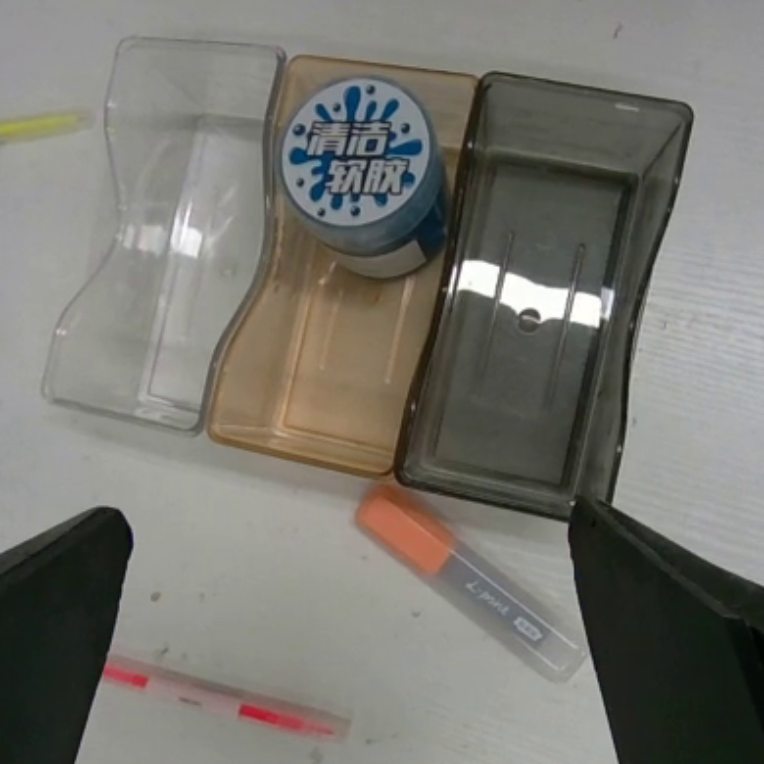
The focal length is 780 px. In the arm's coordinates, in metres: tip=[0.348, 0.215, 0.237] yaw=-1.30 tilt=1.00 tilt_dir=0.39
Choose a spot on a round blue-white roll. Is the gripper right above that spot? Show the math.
Round blue-white roll: at (359, 151)
Going straight down, the gripper lands at: (454, 513)
Offset right in the image ~ -0.025 m
Offset up in the image ~ 0.139 m
Image right, in the arm's axes = (cos(yaw), sin(yaw)) = (cos(-1.30), sin(-1.30)) = (0.267, -0.964)
Image up, in the arm's axes = (-sin(yaw), cos(yaw)) = (0.964, 0.267)
Move = offset right * image right + offset up * image up = -0.025 * (0.267, -0.964) + 0.139 * (0.964, 0.267) = (0.127, 0.061) m
Target = tip + move = (0.348, 0.215) + (0.127, 0.061) = (0.475, 0.276) m
Distance to move = sqrt(0.127**2 + 0.061**2) = 0.141 m
Lined up (within 0.02 m)? 0.141 >= 0.02, so no
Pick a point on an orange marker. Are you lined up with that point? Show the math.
Orange marker: at (394, 518)
Going straight down, the gripper lands at: (454, 513)
Offset right in the image ~ -0.025 m
Offset up in the image ~ -0.001 m
Image right, in the arm's axes = (cos(yaw), sin(yaw)) = (cos(-1.30), sin(-1.30)) = (0.267, -0.964)
Image up, in the arm's axes = (-sin(yaw), cos(yaw)) = (0.964, 0.267)
Move = offset right * image right + offset up * image up = -0.025 * (0.267, -0.964) + (-0.001) * (0.964, 0.267) = (-0.008, 0.024) m
Target = tip + move = (0.348, 0.215) + (-0.008, 0.024) = (0.340, 0.239) m
Distance to move = sqrt((-0.008)**2 + 0.024**2) = 0.025 m
Lined up (within 0.02 m)? 0.025 >= 0.02, so no
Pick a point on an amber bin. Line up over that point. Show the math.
Amber bin: at (324, 347)
Going straight down, the gripper lands at: (454, 513)
Offset right in the image ~ -0.060 m
Offset up in the image ~ 0.079 m
Image right, in the arm's axes = (cos(yaw), sin(yaw)) = (cos(-1.30), sin(-1.30)) = (0.267, -0.964)
Image up, in the arm's axes = (-sin(yaw), cos(yaw)) = (0.964, 0.267)
Move = offset right * image right + offset up * image up = -0.060 * (0.267, -0.964) + 0.079 * (0.964, 0.267) = (0.060, 0.079) m
Target = tip + move = (0.348, 0.215) + (0.060, 0.079) = (0.408, 0.294) m
Distance to move = sqrt(0.060**2 + 0.079**2) = 0.099 m
Lined up to begin with (within 0.02 m)? 0.099 >= 0.02, so no
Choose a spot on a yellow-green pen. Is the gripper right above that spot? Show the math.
Yellow-green pen: at (59, 122)
Going straight down, the gripper lands at: (454, 513)
Offset right in the image ~ -0.199 m
Offset up in the image ~ 0.206 m
Image right, in the arm's axes = (cos(yaw), sin(yaw)) = (cos(-1.30), sin(-1.30)) = (0.267, -0.964)
Image up, in the arm's axes = (-sin(yaw), cos(yaw)) = (0.964, 0.267)
Move = offset right * image right + offset up * image up = -0.199 * (0.267, -0.964) + 0.206 * (0.964, 0.267) = (0.145, 0.247) m
Target = tip + move = (0.348, 0.215) + (0.145, 0.247) = (0.493, 0.462) m
Distance to move = sqrt(0.145**2 + 0.247**2) = 0.286 m
Lined up (within 0.02 m)? 0.286 >= 0.02, so no
